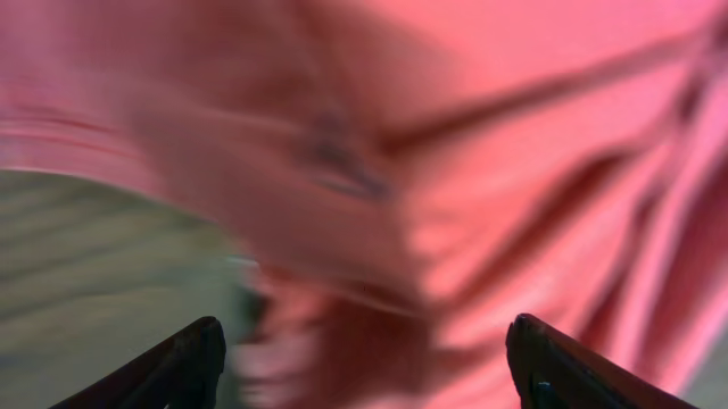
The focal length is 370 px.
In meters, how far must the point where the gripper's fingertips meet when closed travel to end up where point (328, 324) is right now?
0.07

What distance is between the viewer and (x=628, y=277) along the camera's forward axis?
0.590 ft

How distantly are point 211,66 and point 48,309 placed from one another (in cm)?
12.2

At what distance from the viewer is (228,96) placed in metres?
0.15

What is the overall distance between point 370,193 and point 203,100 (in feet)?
0.26

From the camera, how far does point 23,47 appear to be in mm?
144

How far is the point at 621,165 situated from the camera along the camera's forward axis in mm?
174

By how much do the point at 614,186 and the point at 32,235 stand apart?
25.7cm

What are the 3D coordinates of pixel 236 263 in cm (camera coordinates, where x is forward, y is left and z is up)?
(16.0, 5.7, -2.5)

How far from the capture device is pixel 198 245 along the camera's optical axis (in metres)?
0.16

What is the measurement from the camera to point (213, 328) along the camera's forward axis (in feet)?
0.29

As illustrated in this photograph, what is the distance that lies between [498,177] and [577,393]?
0.11 metres

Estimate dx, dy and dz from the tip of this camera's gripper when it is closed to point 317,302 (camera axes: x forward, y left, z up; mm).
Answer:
(69, 21, -10)

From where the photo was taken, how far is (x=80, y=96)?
0.15 m

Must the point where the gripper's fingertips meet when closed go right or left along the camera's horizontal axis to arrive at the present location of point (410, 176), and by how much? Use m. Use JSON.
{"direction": "right", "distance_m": 0.020}

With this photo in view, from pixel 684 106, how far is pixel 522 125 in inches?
3.26

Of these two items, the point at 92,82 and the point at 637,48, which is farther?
the point at 637,48

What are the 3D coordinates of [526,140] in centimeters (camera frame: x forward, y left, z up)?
(16.8, -7.2, 3.0)

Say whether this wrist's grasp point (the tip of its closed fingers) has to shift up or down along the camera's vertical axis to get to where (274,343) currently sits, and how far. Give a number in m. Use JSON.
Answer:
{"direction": "down", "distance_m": 0.028}

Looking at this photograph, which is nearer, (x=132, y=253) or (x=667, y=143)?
(x=132, y=253)

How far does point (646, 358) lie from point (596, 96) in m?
0.13

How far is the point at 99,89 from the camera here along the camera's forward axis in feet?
0.49

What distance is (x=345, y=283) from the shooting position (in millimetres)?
165

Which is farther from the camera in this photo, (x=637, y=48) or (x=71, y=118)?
(x=637, y=48)

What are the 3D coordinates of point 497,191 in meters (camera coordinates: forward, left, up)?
(0.169, -0.059, 0.006)
